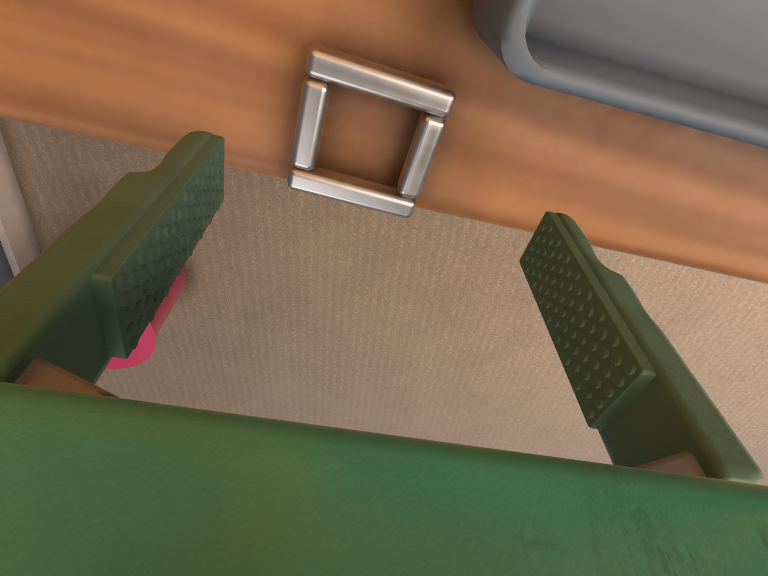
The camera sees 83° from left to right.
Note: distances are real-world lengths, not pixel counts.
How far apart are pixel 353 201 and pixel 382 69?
0.171 ft

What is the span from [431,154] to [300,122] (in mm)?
51

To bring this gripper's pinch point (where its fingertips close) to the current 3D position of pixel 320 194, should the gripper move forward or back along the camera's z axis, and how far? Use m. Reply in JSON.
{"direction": "forward", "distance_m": 0.036}

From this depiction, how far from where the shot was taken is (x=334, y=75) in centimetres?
15.0

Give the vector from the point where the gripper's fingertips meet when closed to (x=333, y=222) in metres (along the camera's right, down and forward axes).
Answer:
(-0.139, -0.151, 1.031)

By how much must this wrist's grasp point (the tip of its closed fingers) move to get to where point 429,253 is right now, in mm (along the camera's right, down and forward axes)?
(130, -72, 1096)

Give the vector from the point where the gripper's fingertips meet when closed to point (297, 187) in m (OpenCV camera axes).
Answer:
(-0.037, -0.014, 0.034)

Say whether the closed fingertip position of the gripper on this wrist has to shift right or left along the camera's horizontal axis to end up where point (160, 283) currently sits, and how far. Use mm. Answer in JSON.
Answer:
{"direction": "left", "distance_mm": 52}

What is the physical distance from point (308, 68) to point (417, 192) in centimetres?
6.2

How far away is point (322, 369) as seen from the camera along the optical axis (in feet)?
5.15

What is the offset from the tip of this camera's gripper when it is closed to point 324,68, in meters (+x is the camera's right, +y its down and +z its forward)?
(-0.021, -0.048, 0.005)

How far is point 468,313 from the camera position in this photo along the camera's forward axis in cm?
139.0

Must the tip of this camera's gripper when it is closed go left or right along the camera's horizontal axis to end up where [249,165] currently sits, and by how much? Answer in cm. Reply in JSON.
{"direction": "left", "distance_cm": 6.0}

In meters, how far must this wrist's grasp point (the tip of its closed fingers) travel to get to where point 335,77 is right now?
0.05

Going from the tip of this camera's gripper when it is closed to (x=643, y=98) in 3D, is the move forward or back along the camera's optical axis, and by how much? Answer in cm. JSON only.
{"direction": "back", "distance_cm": 2.7}

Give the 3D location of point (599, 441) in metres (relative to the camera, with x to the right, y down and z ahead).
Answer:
(0.937, 0.668, 1.873)

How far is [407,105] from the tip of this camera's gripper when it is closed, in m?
0.04

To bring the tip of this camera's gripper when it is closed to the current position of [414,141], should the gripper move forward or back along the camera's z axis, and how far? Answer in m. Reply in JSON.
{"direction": "forward", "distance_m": 0.024}

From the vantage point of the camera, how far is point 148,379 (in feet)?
5.28

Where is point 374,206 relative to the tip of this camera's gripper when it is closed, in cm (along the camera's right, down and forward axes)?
(-0.5, -0.7, 3.9)
